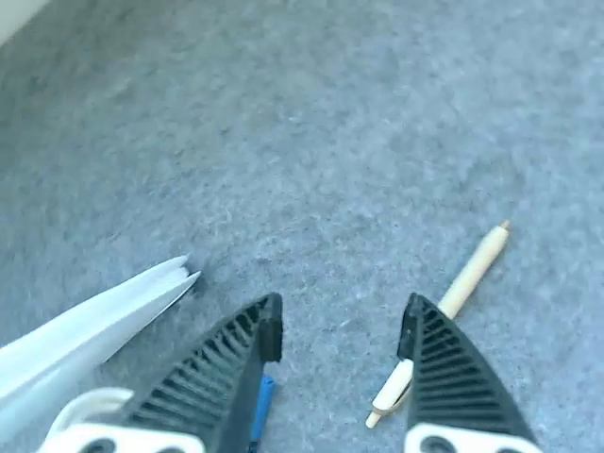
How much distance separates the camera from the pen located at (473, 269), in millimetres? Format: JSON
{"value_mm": 234}

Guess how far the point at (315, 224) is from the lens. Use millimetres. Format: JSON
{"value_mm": 277}

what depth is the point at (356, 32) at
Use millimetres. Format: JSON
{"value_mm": 279}

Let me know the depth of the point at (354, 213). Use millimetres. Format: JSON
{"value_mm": 269}

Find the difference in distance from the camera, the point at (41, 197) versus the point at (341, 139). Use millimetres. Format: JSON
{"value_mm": 92}

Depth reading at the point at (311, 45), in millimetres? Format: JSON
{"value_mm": 289}

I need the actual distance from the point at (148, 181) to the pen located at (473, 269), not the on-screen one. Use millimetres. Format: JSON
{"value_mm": 242}

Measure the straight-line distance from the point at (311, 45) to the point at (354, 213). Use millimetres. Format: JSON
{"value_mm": 119}

